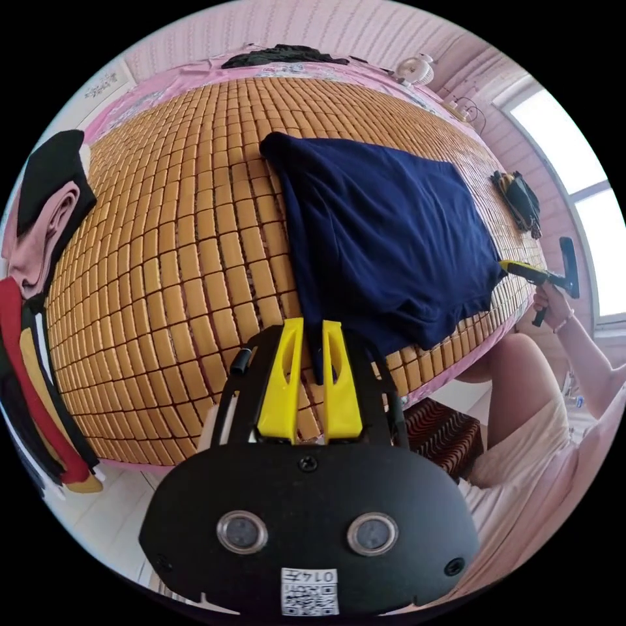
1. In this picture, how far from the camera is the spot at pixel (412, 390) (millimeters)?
Estimated at 256 mm.
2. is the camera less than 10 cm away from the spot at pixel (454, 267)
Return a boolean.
false
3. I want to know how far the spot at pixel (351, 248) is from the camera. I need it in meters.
Roughly 0.219 m.
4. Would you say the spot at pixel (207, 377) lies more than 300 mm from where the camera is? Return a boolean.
false
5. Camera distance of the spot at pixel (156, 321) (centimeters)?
It's about 17.8 cm away.
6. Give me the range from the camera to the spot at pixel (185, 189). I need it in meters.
0.196 m or so.
